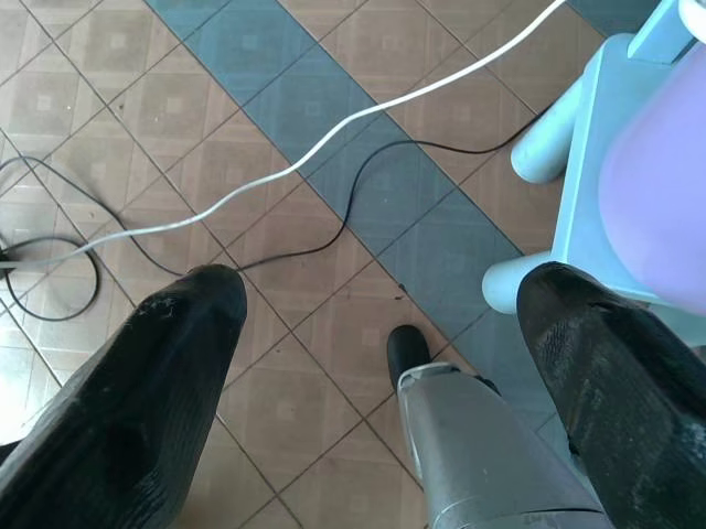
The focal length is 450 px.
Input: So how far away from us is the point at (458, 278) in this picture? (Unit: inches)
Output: 30.6 in
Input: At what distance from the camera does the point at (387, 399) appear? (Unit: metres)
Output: 0.761 m
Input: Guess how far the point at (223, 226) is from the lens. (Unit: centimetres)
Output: 83.2 cm
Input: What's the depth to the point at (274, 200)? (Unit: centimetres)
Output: 83.0 cm
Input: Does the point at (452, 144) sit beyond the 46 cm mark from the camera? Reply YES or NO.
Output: YES
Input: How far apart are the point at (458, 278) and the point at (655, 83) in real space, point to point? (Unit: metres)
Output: 0.398 m
